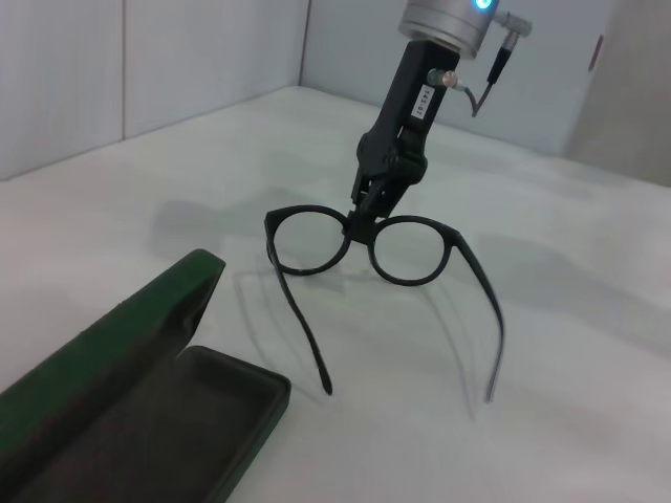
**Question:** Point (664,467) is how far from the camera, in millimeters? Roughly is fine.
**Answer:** 359

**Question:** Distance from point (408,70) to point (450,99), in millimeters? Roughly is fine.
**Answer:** 493

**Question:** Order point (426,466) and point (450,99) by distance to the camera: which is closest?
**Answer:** point (426,466)

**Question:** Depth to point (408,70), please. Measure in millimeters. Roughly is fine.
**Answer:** 411

